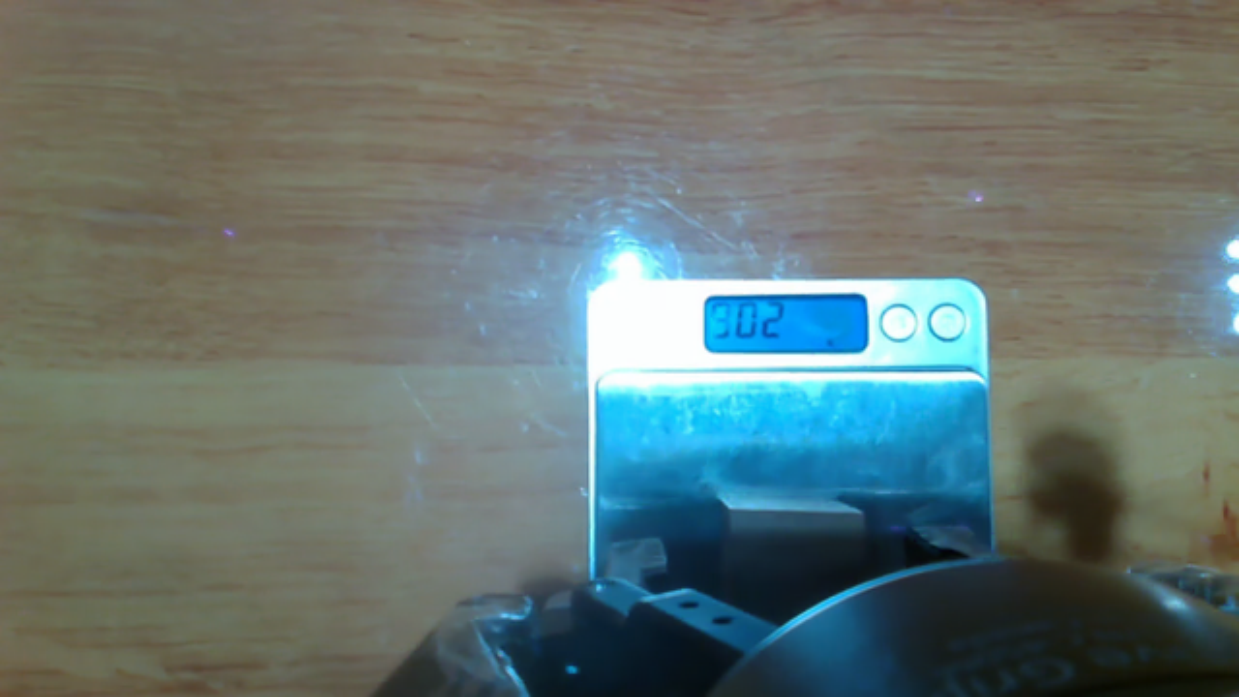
The vector from the blue display at 755,322 to the scale at 788,393 has a length of 2 cm.
At full length, the blue display measures close to 4 cm.
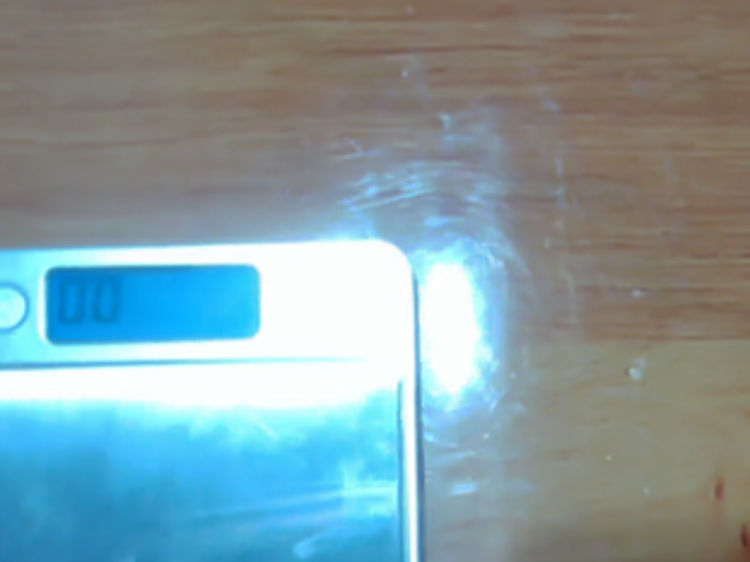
The vector from the scale at 155,442 to the blue display at 112,305 has a length of 3 cm.
